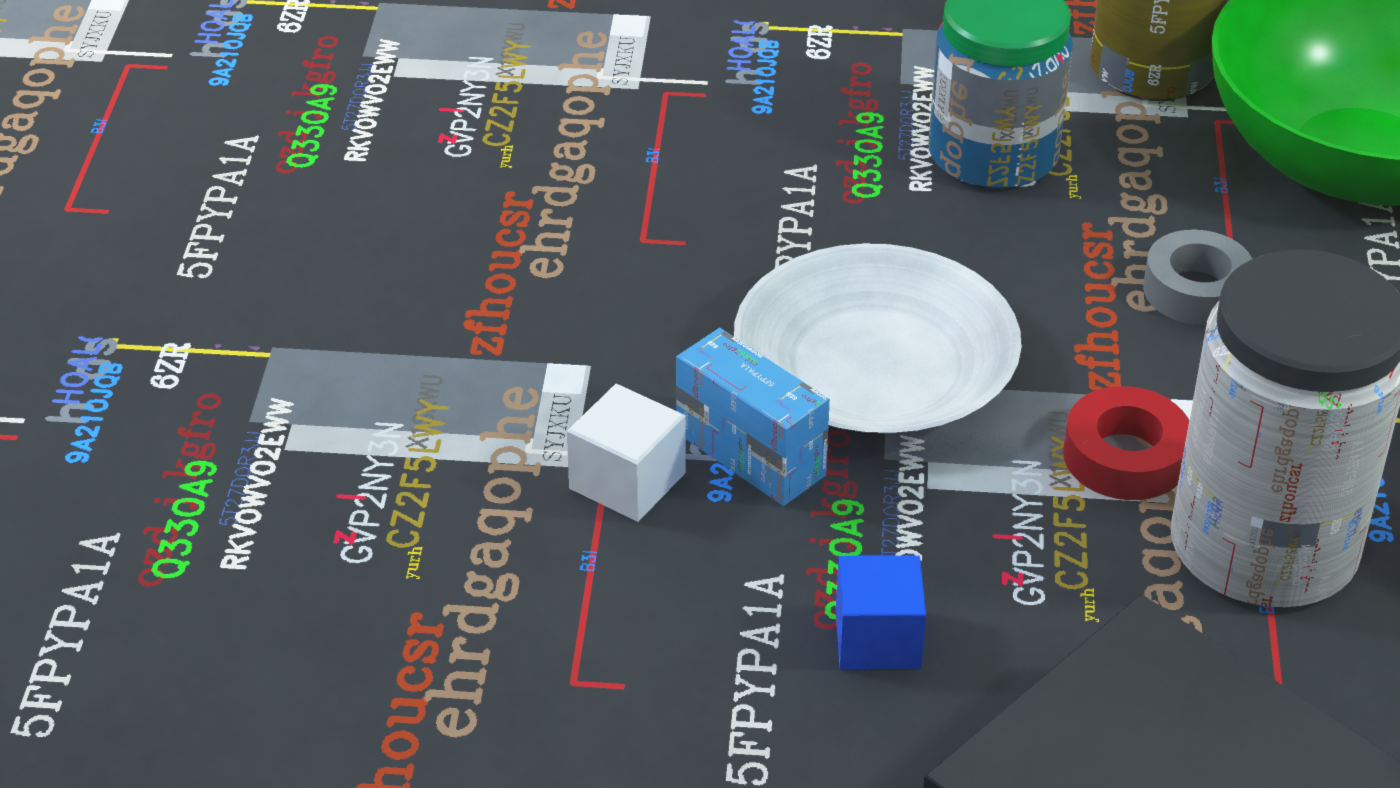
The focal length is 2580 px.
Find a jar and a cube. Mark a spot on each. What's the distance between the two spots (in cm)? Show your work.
Jar: pixel (1000, 90), depth ≈ 136.6 cm
Cube: pixel (626, 452), depth ≈ 120.4 cm
Difference across the image ≈ 27.0 cm
Depth difference = 136.6 - 120.4 = 16.2 cm
Total distance = sqrt(difference across the image^2 + depth difference^2) = sqrt(27.0^2 + 16.2^2) = 31.5 cm
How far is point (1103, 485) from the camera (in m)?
1.237
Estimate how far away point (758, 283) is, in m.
1.322
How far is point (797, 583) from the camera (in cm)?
119.8
